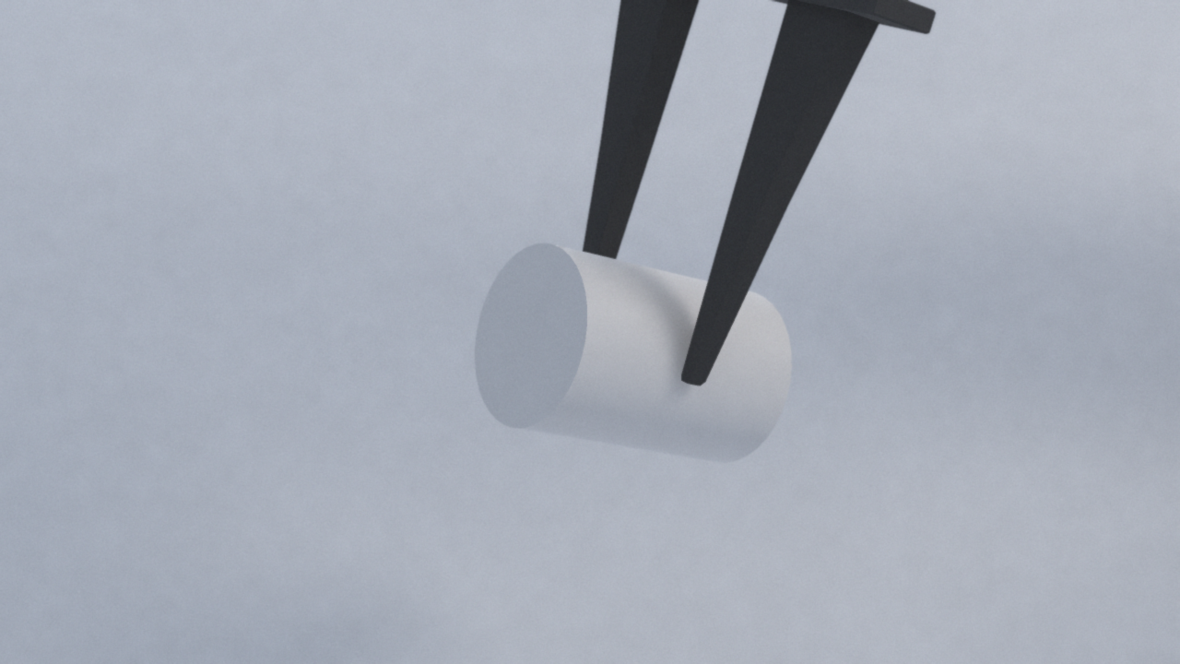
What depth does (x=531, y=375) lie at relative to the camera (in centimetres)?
52.5

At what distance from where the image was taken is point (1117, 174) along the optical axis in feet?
2.694

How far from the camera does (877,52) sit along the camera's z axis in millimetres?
904

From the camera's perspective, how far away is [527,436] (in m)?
0.690

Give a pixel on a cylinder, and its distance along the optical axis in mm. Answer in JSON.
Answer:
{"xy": [625, 358], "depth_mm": 518}

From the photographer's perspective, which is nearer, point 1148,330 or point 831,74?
point 831,74

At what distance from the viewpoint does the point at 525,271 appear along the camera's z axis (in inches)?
21.04

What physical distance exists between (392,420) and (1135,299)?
27.1 cm

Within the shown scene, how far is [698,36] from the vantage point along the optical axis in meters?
0.917

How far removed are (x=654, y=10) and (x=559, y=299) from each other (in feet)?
0.294

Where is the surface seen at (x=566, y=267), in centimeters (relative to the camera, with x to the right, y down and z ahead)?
(-0.6, -1.6, 52.1)

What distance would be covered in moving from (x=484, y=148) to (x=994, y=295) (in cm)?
21.6

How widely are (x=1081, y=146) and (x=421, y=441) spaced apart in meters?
0.314

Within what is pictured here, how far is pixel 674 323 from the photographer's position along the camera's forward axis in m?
0.529

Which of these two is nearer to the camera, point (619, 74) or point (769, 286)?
point (619, 74)

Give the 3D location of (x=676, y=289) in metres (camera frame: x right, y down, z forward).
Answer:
(0.022, -0.011, 0.537)

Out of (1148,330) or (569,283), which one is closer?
(569,283)

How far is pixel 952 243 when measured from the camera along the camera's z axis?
782 millimetres
